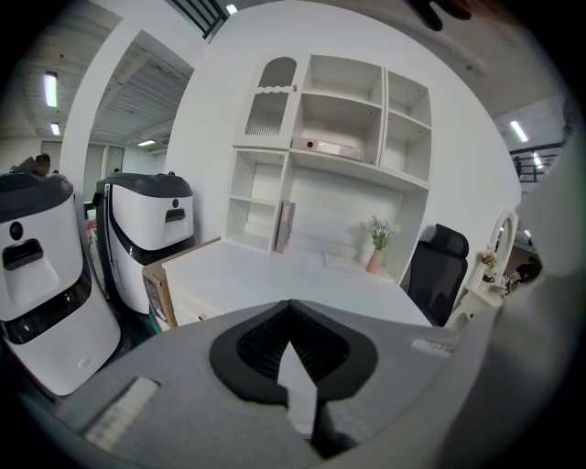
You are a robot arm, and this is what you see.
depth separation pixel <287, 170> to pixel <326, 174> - 16 centimetres
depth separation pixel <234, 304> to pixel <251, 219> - 62 centimetres
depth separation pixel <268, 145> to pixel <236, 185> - 14 centimetres
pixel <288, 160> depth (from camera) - 62 centimetres
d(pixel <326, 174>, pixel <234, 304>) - 82 centimetres
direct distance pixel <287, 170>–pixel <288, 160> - 5 centimetres
